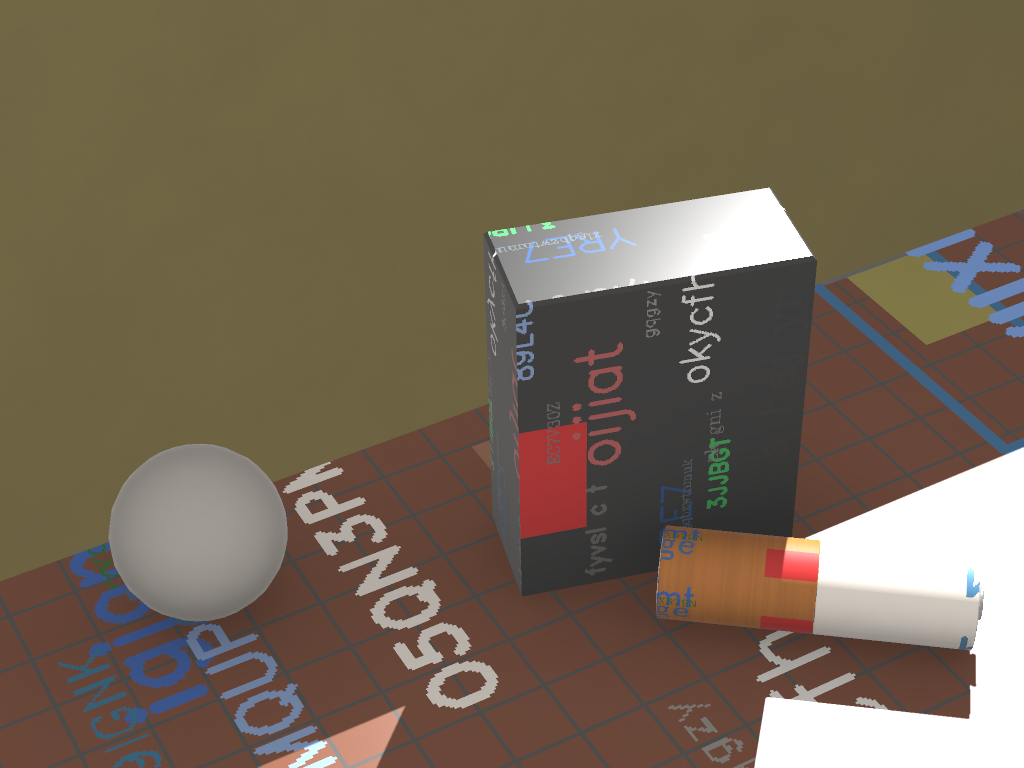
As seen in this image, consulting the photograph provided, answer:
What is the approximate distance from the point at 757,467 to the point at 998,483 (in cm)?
7.2

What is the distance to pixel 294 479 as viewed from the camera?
509 mm

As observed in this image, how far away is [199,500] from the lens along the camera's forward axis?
0.447 m

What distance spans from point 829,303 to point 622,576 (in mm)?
122

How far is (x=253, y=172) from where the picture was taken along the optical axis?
2.203ft

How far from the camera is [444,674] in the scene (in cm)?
45.7

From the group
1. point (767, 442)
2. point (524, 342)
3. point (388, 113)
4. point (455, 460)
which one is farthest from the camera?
point (388, 113)

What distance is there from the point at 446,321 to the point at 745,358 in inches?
12.32

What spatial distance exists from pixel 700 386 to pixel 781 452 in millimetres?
31

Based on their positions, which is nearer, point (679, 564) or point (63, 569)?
point (679, 564)

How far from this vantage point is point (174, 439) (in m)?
0.717

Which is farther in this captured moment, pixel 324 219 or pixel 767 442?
pixel 324 219

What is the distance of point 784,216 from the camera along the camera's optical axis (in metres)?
0.446

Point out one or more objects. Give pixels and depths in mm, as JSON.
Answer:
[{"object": "battery", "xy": [820, 587], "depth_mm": 451}]

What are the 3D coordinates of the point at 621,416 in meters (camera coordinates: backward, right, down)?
(-0.448, 0.024, 0.007)

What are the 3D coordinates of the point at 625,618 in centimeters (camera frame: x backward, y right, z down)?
(-47.0, 2.6, 5.3)

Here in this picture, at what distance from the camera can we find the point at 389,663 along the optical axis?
0.460 metres

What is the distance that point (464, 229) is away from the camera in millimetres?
730
